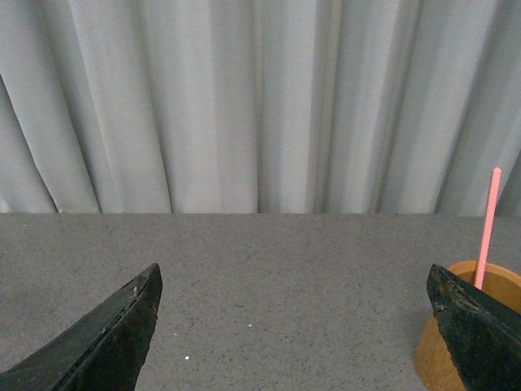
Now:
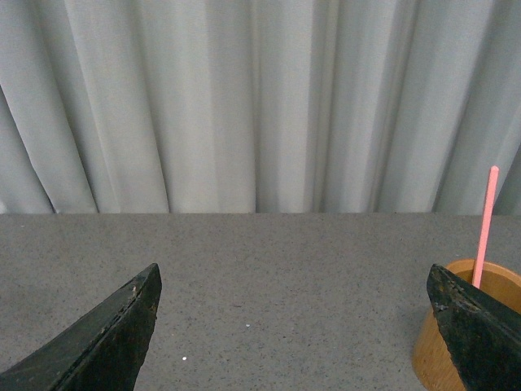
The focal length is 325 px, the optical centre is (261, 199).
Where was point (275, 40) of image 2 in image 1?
[278, 41]
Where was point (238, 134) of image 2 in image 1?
[240, 135]
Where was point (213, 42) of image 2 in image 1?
[217, 43]
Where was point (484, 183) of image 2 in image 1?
[486, 185]
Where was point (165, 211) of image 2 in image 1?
[168, 211]
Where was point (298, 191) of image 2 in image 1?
[300, 192]
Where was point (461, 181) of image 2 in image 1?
[462, 182]
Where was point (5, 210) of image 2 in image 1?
[8, 209]
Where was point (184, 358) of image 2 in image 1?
[186, 358]
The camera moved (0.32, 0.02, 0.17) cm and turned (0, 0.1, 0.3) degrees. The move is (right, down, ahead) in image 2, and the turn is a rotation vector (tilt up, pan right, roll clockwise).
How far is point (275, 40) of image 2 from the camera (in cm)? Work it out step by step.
In image 1: (278, 41)
Lens distortion: small
With the camera's turn undone = (278, 41) rotated by (0, -0.1, -0.3) degrees = (277, 41)
Disparity in x = 277 - 275 = 2 px, too small to triangulate
Estimated depth ~ 50.8 cm
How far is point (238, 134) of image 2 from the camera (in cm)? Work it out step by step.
In image 1: (240, 135)
Lens distortion: small
With the camera's turn undone = (240, 135) rotated by (0, -0.1, -0.3) degrees = (239, 135)
Disparity in x = 239 - 238 = 1 px, too small to triangulate
Estimated depth ~ 56.3 cm
